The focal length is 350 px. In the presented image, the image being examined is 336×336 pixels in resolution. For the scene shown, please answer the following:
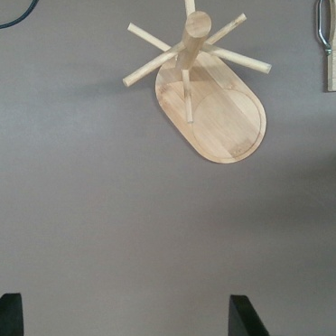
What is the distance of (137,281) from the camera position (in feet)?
2.146

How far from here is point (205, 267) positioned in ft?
2.147

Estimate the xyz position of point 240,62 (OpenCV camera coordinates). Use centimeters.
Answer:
(7.6, -11.1, 37.9)

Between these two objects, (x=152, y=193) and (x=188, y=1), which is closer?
(x=188, y=1)

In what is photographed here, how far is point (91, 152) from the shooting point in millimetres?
629

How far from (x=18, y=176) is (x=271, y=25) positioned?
52.0cm

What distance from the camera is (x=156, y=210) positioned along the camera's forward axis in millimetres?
642

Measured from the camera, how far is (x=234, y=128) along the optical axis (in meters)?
0.620

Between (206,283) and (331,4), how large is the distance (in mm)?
530

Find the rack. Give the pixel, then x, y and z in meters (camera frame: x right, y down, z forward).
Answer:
[214, 111], at (0.080, -0.097, 0.617)

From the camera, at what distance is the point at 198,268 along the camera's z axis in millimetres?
654

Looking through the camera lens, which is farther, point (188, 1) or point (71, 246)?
point (71, 246)

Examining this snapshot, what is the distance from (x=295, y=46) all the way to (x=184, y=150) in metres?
0.259

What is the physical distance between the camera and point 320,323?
2.198 ft

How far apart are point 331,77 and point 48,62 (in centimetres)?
48.7

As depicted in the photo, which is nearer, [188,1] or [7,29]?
[188,1]

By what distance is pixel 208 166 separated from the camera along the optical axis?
0.636 m

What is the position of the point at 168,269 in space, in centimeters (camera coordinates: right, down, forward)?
(0.0, 19.2, 65.3)
